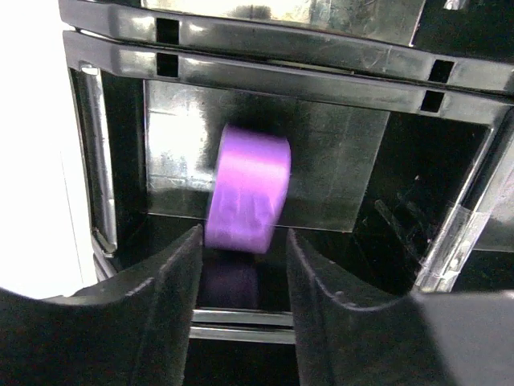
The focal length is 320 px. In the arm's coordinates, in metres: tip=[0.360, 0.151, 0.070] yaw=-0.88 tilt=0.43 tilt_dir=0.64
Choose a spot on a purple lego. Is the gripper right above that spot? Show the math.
Purple lego: at (247, 188)
Where the gripper would land: (244, 218)
Offset right in the image: about 0.001 m
Offset up in the image: about 0.017 m
Image right, in the arm's axes = (cos(yaw), sin(yaw)) = (cos(-0.88), sin(-0.88)) = (0.637, -0.771)
Image up, in the arm's axes = (-sin(yaw), cos(yaw)) = (0.771, 0.637)
Move = offset right * image right + offset up * image up = 0.001 * (0.637, -0.771) + 0.017 * (0.771, 0.637) = (0.014, 0.010) m
Target = tip + move = (0.360, 0.151) + (0.014, 0.010) = (0.374, 0.161) m
Length of the move = sqrt(0.014^2 + 0.010^2) = 0.017 m
Lined up (within 0.02 m)? 0.017 < 0.02, so yes
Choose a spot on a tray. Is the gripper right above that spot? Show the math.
Tray: at (265, 68)
Where the gripper would land: (244, 218)
Offset right in the image: about 0.008 m
Offset up in the image: about 0.074 m
Image right, in the arm's axes = (cos(yaw), sin(yaw)) = (cos(-0.88), sin(-0.88)) = (0.637, -0.771)
Image up, in the arm's axes = (-sin(yaw), cos(yaw)) = (0.771, 0.637)
Move = offset right * image right + offset up * image up = 0.008 * (0.637, -0.771) + 0.074 * (0.771, 0.637) = (0.062, 0.041) m
Target = tip + move = (0.360, 0.151) + (0.062, 0.041) = (0.422, 0.192) m
Length of the move = sqrt(0.062^2 + 0.041^2) = 0.074 m
Lined up (within 0.02 m)? 0.074 >= 0.02, so no
